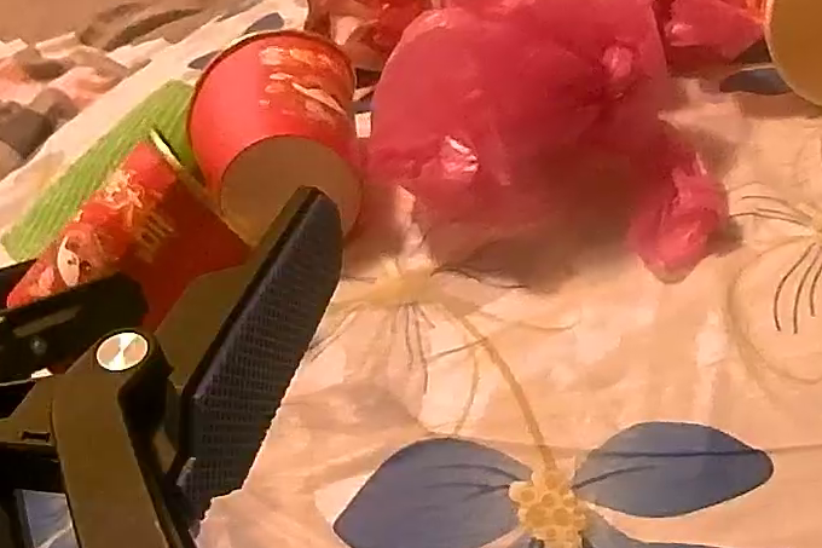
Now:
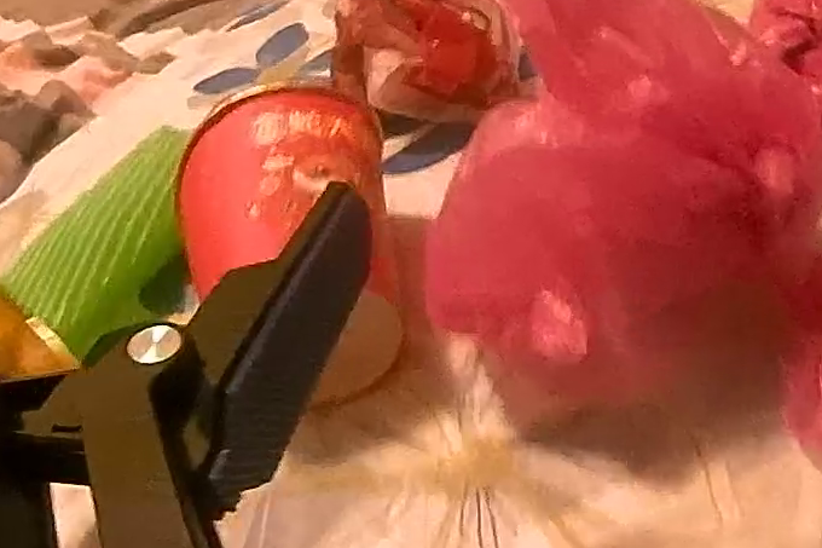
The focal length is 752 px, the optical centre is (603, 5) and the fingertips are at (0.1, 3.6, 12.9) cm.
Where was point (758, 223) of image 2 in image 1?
[605, 96]
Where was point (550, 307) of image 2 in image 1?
[451, 147]
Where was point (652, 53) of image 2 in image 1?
out of view
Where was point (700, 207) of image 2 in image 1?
[559, 82]
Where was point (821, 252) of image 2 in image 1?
[665, 130]
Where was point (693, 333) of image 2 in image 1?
[568, 187]
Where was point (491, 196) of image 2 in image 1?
[408, 72]
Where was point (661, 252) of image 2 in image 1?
[532, 114]
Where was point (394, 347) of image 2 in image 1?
[353, 219]
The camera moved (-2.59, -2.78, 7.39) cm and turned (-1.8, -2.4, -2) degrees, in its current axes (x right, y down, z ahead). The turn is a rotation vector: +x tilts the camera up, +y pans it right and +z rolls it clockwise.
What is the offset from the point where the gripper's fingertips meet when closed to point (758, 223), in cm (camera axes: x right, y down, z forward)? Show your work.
Match in image 1: (605, 96)
Lens distortion: small
Corrected for the turn = (605, 96) rotated by (1.8, 2.4, 2) degrees = (634, 73)
Parallax in y = 73 - 223 = -150 px
Pixels from centre = 73 - 5 = 68 px
Depth = (focal length × move down - pixels from centre × move ahead) / parallax = (752 × (-2.78) - 68 × 7.39) / (-150) = (-2090.56 - 502.52) / (-150) = -2593.08 / (-150) = 17.3 cm
Right of the camera ≈ 3.7 cm
Down from the camera ≈ 5.2 cm
Offset = (right, down, depth) - fingertips = (3.7, 5.2, 17.3) - (0.1, 3.6, 12.9) = (3.6, 1.6, 4.4) cm
Between the fingers? no
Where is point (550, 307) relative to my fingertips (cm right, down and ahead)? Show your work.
Match in image 1: (451, 147)
Lens distortion: significant, but it mostly cancels in the depth
Corrected for the turn = (451, 147) rotated by (1.8, 2.4, 2) degrees = (480, 117)
Parallax in y = 117 - 307 = -190 px
Pixels from centre = 117 - 5 = 112 px
Depth = (focal length × move down - pixels from centre × move ahead) / parallax = (752 × (-2.78) - 112 × 7.39) / (-190) = (-2090.56 - 827.68) / (-190) = -2918.24 / (-190) = 15.4 cm
Right of the camera ≈ -1.2 cm
Down from the camera ≈ 6.6 cm
Offset = (right, down, depth) - fingertips = (-1.2, 6.6, 15.4) - (0.1, 3.6, 12.9) = (-1.3, 3.0, 2.5) cm
Between the fingers? no
